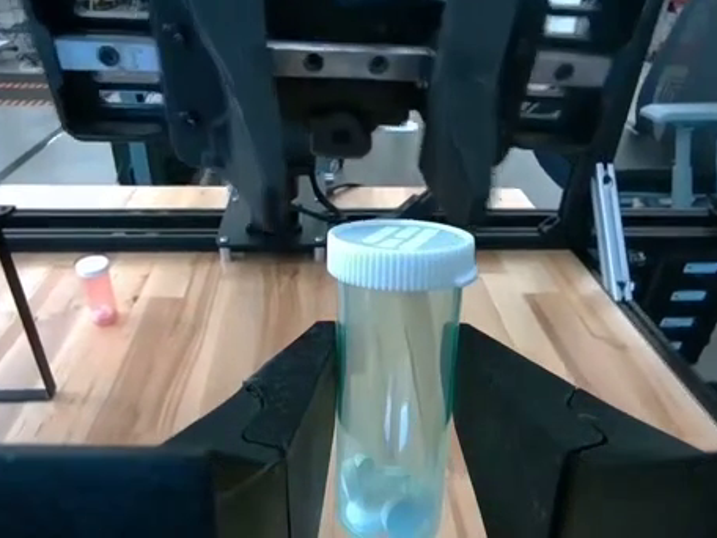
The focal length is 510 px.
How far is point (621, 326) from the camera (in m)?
0.49
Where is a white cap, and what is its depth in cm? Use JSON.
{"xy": [398, 255], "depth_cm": 9.0}
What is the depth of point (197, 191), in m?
0.70
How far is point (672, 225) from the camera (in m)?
0.63
